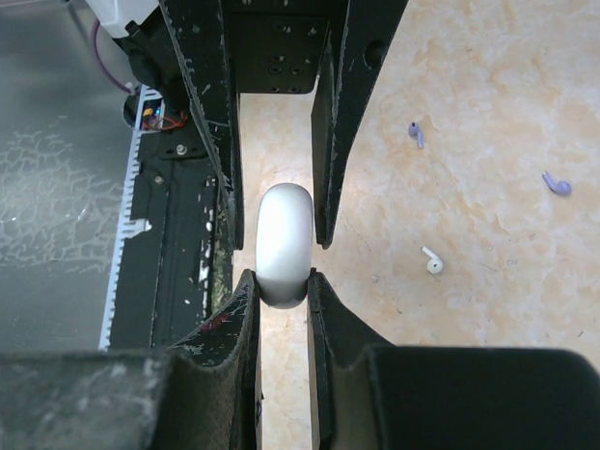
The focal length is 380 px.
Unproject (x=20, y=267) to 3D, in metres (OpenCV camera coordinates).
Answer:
(-0.365, 0.056, 0.490)

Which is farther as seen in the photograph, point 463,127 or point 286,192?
point 463,127

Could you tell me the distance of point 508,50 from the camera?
0.490 metres

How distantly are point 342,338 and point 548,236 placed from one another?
0.413 meters

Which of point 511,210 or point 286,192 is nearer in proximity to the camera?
point 286,192

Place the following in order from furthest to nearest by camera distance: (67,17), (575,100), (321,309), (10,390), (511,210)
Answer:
(67,17) > (575,100) > (511,210) > (321,309) > (10,390)

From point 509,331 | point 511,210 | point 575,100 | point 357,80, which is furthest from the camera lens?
point 575,100

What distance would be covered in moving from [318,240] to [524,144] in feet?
1.289

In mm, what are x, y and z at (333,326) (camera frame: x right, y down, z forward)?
(8, 24, 90)

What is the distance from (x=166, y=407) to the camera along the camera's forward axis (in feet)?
0.109

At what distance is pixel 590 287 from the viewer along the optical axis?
1.247 ft

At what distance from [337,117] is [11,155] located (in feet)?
2.017

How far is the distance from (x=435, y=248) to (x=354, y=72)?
1.074ft

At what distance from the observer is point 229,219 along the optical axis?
0.153m

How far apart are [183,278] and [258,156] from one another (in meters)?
0.181

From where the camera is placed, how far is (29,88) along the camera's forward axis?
1.977 feet

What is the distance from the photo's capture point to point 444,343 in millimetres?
385

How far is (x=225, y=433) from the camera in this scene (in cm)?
5.6

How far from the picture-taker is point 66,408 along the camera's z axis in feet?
0.099

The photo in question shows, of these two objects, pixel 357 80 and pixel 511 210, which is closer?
pixel 357 80

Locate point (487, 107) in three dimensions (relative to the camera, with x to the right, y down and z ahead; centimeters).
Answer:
(23.4, -14.7, 46.7)

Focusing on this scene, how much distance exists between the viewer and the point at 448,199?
43.5 cm

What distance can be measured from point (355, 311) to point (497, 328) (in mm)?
145
